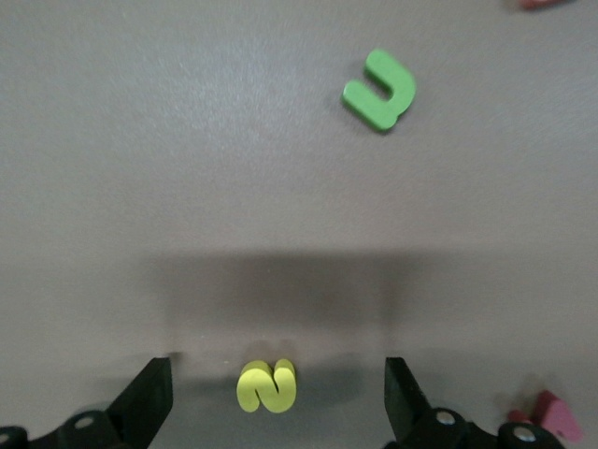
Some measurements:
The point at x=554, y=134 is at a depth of 0.151 metres.
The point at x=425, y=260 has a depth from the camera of 0.154 metres.
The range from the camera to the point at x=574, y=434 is 0.158 metres.
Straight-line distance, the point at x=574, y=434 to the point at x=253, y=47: 0.213 metres.
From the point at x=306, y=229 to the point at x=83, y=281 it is 0.094 metres.
